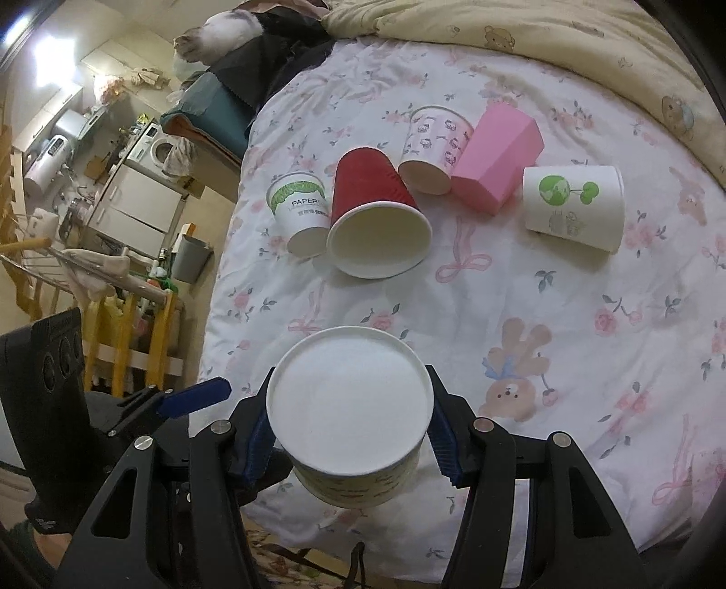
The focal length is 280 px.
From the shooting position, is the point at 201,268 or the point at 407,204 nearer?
the point at 407,204

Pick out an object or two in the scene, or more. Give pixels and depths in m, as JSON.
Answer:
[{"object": "pale yellow cartoon-print paper cup", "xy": [349, 408], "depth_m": 0.084}]

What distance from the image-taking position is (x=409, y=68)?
0.350 meters

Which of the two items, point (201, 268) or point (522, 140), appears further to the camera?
point (201, 268)

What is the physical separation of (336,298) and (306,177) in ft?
0.473

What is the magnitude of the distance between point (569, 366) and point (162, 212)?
2.781 meters

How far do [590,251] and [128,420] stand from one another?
1.162 feet

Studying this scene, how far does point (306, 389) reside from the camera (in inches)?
3.46

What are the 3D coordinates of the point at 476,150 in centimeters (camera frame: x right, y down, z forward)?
(10.5, -12.8, 19.5)

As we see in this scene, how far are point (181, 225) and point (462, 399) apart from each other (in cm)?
257.9

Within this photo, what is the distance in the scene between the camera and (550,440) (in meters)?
0.062

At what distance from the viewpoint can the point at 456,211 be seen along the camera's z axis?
23.8cm

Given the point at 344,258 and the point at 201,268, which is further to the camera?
the point at 201,268

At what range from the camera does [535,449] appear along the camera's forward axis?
2.50 inches

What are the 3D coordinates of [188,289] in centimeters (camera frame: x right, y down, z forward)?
(-101.7, -7.9, 153.2)

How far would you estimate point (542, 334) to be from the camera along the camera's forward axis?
0.554 ft

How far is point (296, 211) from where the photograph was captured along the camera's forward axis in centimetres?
27.2

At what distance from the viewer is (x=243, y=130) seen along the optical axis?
52.0cm
